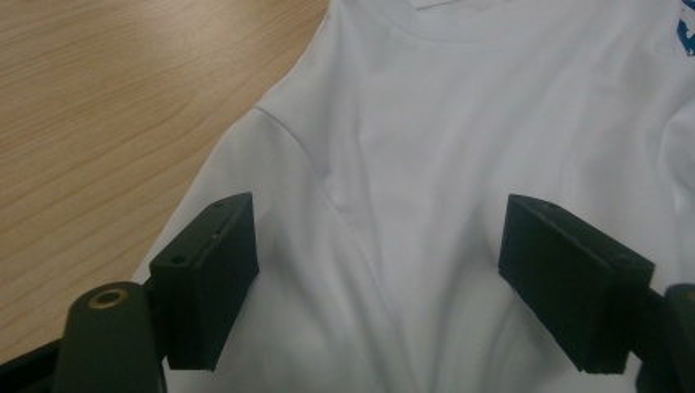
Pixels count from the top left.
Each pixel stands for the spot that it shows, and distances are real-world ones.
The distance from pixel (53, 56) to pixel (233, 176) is 4 inches.
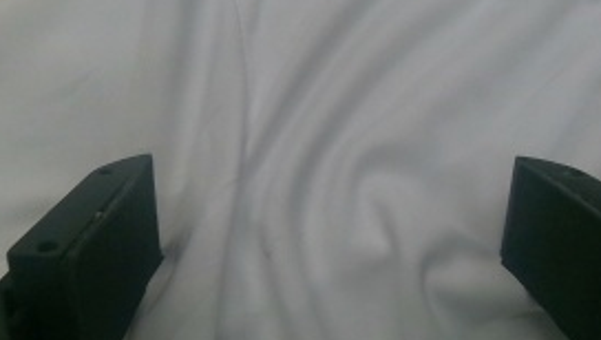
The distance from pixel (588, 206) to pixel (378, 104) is 2 inches.
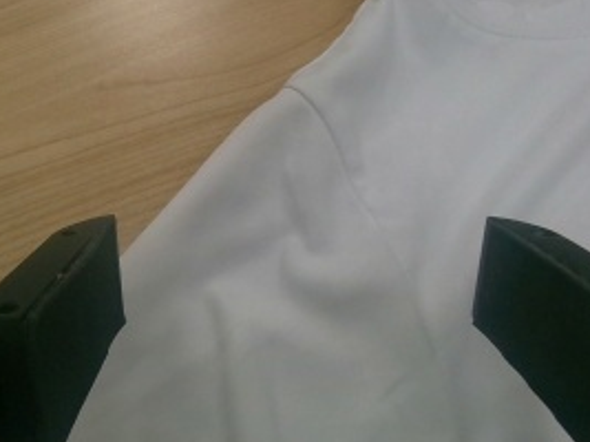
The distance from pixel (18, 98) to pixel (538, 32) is 7 inches.
